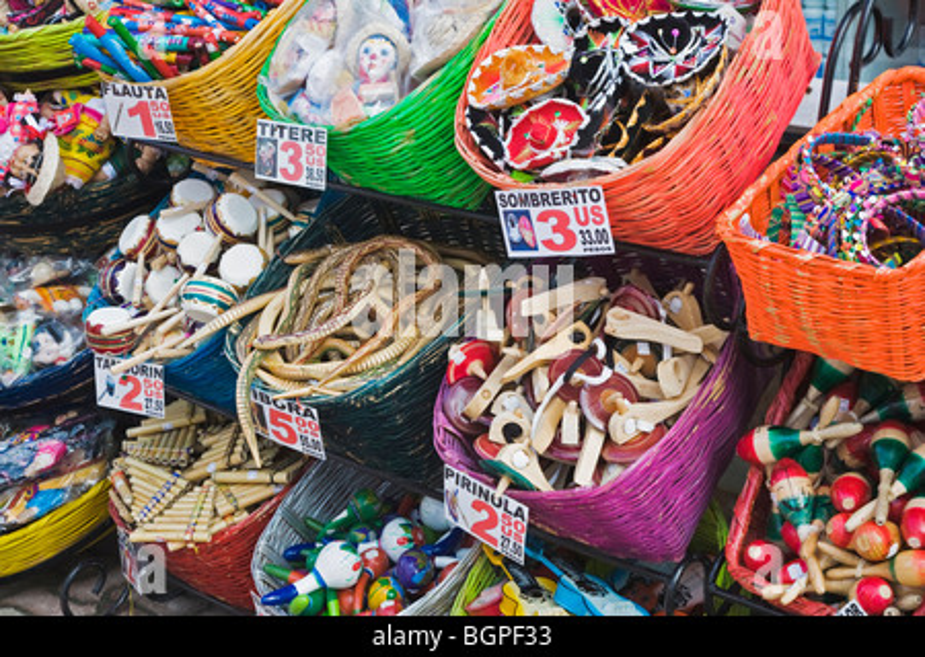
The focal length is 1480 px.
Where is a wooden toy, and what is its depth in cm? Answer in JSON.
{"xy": [788, 440], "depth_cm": 183.6}
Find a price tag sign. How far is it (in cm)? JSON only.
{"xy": [556, 222], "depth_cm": 181.1}
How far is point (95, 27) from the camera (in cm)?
225.7
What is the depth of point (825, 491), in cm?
182.5
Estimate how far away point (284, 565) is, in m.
2.335
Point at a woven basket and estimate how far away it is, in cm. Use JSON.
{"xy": [664, 467], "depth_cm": 183.9}
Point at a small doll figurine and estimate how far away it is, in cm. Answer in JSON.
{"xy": [379, 66], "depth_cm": 205.9}
